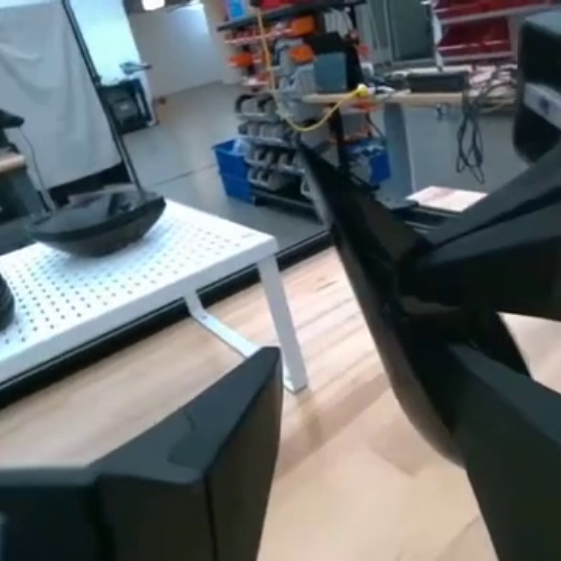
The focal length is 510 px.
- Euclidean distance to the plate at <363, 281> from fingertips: 2 cm.
